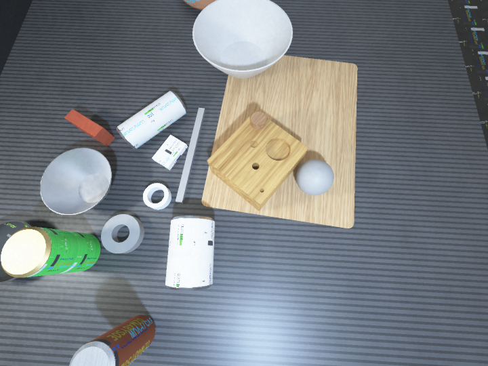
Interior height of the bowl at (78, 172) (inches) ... 2.0 in
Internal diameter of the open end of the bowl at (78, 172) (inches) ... 4.8 in
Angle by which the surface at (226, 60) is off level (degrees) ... 0°
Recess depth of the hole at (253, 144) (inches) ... 0.2 in
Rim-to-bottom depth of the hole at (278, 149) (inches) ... 0.4 in
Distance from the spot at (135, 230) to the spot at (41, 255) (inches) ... 5.2 in
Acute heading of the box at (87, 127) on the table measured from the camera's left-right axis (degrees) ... 32°
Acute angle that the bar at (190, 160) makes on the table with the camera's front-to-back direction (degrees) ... 10°
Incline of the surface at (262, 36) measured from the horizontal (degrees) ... 54°
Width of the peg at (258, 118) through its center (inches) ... 1.1 in
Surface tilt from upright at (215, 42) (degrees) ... 35°
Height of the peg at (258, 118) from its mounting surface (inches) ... 0.7 in
